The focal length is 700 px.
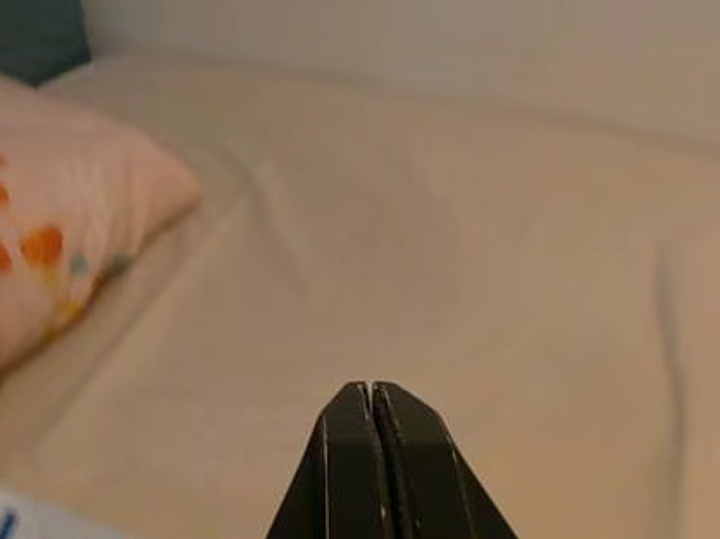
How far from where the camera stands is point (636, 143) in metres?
0.807

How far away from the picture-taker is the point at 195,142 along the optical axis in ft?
2.517

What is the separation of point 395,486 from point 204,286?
19.70 inches

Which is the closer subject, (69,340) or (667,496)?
(667,496)

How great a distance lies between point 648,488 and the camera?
41.0 centimetres

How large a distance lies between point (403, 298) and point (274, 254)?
0.404 ft

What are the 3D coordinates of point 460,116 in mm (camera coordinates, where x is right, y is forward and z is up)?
(113, 830, 174)

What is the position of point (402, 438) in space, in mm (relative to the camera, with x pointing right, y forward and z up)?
(5, 85, -20)

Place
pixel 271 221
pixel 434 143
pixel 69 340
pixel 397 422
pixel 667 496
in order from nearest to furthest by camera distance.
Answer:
pixel 397 422 → pixel 667 496 → pixel 69 340 → pixel 271 221 → pixel 434 143

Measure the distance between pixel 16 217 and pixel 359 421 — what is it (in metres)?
0.448

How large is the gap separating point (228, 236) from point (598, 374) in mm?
326

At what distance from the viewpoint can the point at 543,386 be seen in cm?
47.9

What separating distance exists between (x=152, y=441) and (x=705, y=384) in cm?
36.9

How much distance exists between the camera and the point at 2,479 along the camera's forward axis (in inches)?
15.99

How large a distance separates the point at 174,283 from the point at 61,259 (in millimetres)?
99

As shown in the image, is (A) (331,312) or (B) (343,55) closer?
(A) (331,312)

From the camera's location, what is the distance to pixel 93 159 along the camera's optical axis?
56.0 cm

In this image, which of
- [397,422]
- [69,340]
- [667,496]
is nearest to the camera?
[397,422]

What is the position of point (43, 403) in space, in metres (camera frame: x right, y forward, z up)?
(-0.212, 0.455, -0.090)

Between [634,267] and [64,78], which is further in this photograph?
[64,78]

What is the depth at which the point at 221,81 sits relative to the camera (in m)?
0.881

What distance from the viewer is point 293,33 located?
89.3cm

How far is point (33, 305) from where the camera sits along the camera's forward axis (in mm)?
465
